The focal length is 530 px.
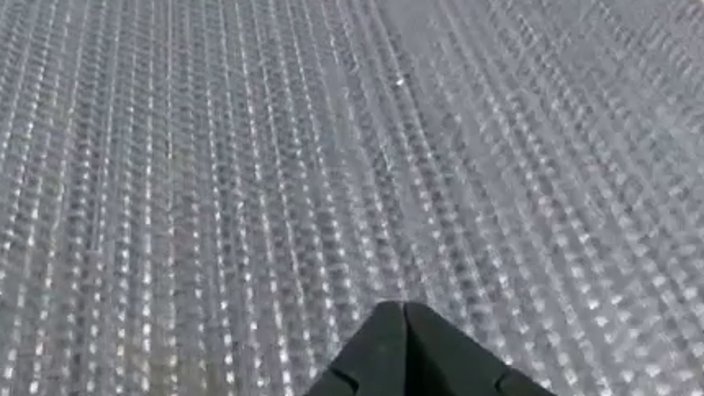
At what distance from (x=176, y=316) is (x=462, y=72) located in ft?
0.457

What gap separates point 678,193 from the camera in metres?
0.172

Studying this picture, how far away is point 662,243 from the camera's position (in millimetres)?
161

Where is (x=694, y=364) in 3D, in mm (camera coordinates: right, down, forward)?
(92, 45, 137)

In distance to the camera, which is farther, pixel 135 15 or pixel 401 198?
pixel 135 15

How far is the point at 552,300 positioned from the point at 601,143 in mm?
67

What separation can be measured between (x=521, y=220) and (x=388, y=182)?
0.146ft

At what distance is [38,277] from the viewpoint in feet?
0.527

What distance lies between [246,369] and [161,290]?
0.037 m

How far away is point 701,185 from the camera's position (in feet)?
0.568

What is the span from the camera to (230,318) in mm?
150

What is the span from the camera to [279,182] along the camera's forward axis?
0.180 m

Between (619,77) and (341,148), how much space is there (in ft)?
0.368

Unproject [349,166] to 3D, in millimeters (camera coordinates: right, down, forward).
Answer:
(-1, -11, 183)

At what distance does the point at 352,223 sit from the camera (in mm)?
169

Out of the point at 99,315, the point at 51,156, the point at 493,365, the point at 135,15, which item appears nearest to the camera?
the point at 493,365

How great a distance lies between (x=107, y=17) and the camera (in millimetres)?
240

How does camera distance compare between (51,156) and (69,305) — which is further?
(51,156)

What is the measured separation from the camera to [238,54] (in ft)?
0.726

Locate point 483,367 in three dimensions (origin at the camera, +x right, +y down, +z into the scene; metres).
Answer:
(0.019, 0.024, 0.073)

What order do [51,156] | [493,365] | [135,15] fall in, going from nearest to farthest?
[493,365] → [51,156] → [135,15]

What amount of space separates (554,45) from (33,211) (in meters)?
0.204

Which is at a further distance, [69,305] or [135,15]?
[135,15]
